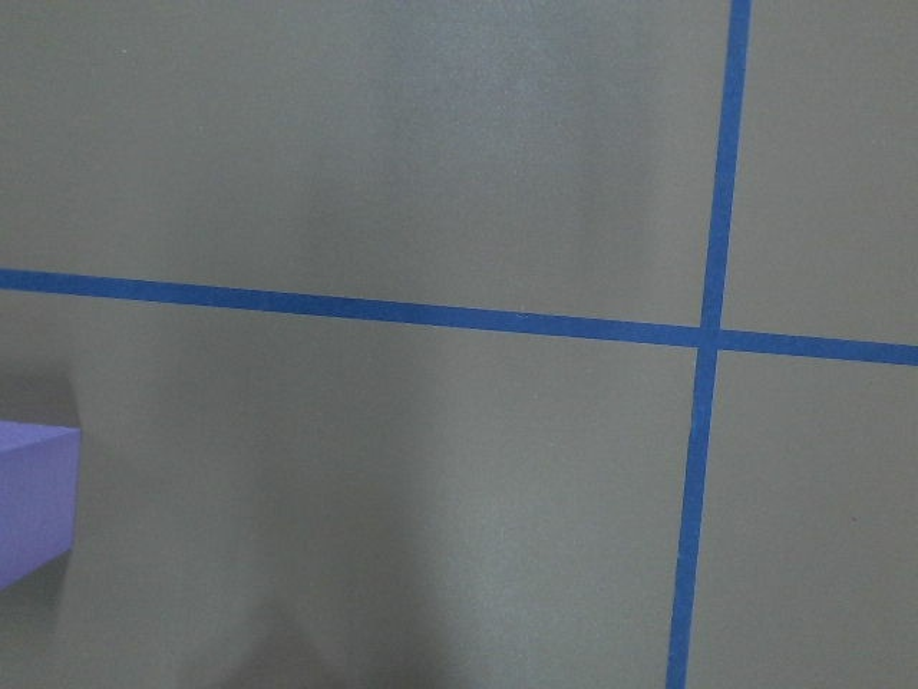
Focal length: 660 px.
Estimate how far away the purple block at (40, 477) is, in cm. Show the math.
Physical size: about 6.5 cm
Endpoints: (40, 425), (40, 566)
Size in the image = 566 - 425 = 141 px
Distance = focal length * physical size / size in the image = 660 * 6.5 / 141 = 30.4 cm
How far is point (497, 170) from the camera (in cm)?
32.9
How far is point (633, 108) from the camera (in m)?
0.328
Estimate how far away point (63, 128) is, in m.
0.328
